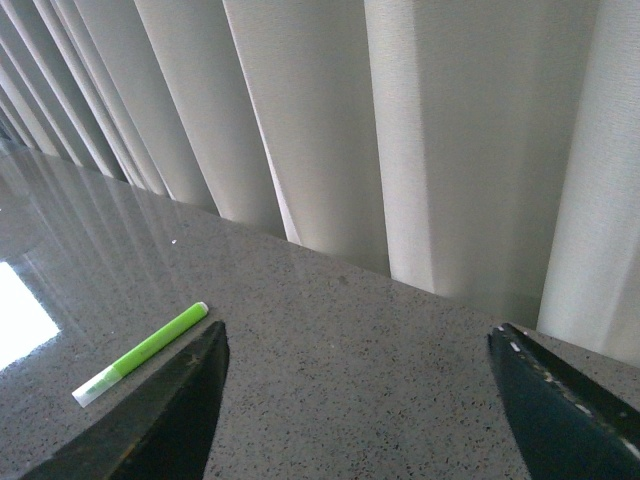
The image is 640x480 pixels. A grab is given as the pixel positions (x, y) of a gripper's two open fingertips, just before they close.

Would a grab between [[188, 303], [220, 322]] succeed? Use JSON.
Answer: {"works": true}

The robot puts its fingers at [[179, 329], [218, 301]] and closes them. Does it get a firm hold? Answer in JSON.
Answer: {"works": true}

